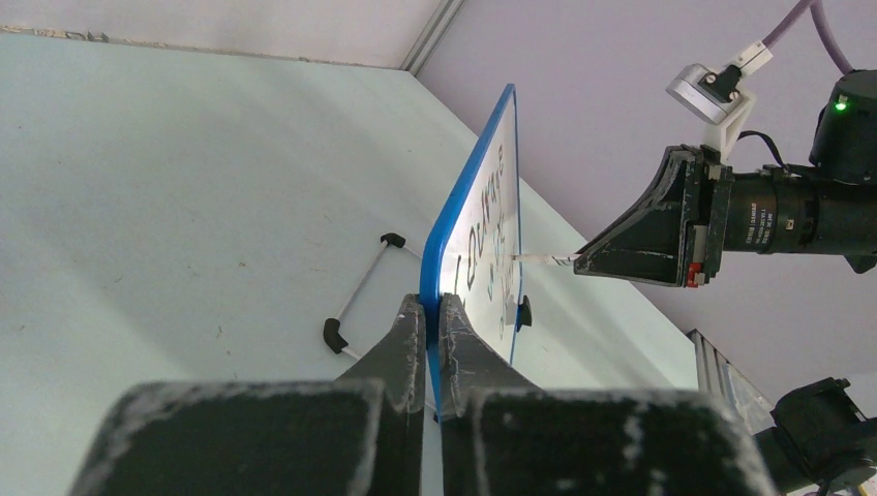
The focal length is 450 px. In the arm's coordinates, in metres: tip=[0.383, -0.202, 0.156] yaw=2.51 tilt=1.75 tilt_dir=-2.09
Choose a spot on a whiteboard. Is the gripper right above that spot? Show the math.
Whiteboard: pixel (470, 269)
Where the gripper would land: (274, 485)
Gap right in the picture ~ 0.024 m
Gap up in the picture ~ 0.044 m
Picture right, in the arm's axes = (cos(yaw), sin(yaw)) = (cos(2.51), sin(2.51)) = (-0.807, 0.590)
Picture up, in the arm's axes = (-sin(yaw), cos(yaw)) = (-0.590, -0.807)
Move = gap right * picture right + gap up * picture up = 0.024 * (-0.807, 0.590) + 0.044 * (-0.590, -0.807) = (-0.045, -0.021) m
Goal = tip + move = (0.383, -0.202) + (-0.045, -0.021) = (0.338, -0.223) m
Distance to move = sqrt((-0.045)**2 + (-0.021)**2) = 0.050 m
Lined up (within 0.02 m)? 0.050 >= 0.02, so no
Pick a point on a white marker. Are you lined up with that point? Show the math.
White marker: pixel (568, 260)
Where the gripper would land: (274, 485)
Gap right in the picture ~ 0.166 m
Gap up in the picture ~ 0.187 m
Picture right, in the arm's axes = (cos(yaw), sin(yaw)) = (cos(2.51), sin(2.51)) = (-0.807, 0.590)
Picture up, in the arm's axes = (-sin(yaw), cos(yaw)) = (-0.590, -0.807)
Move = gap right * picture right + gap up * picture up = 0.166 * (-0.807, 0.590) + 0.187 * (-0.590, -0.807) = (-0.244, -0.053) m
Goal = tip + move = (0.383, -0.202) + (-0.244, -0.053) = (0.139, -0.255) m
Distance to move = sqrt((-0.244)**2 + (-0.053)**2) = 0.250 m
Lined up (within 0.02 m)? 0.250 >= 0.02, so no
